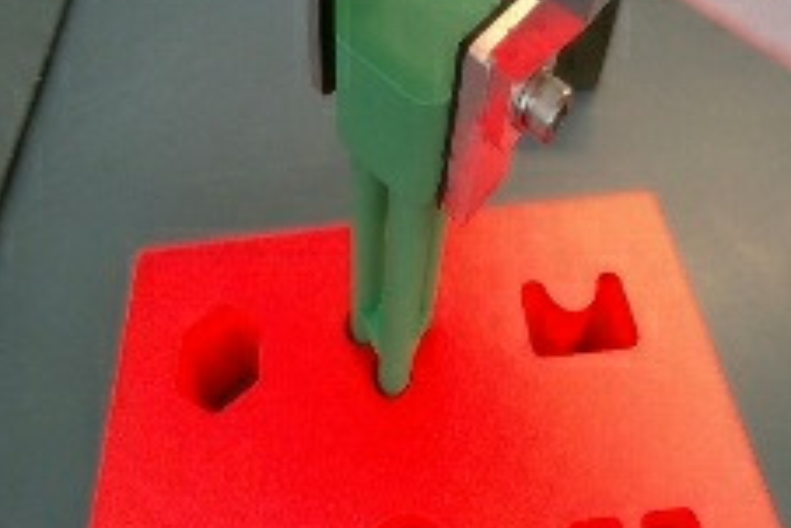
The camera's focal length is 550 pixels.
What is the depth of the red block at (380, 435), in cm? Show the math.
True size ~ 22.3 cm
Edges: (110, 435), (743, 435)
Size in pixels = 743 - 110 = 633 px
Depth = focal length * true size / size in pixels = 550 * 22.3 / 633 = 19.4 cm
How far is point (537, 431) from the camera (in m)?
0.19
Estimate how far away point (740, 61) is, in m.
0.35
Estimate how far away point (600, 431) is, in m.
0.19
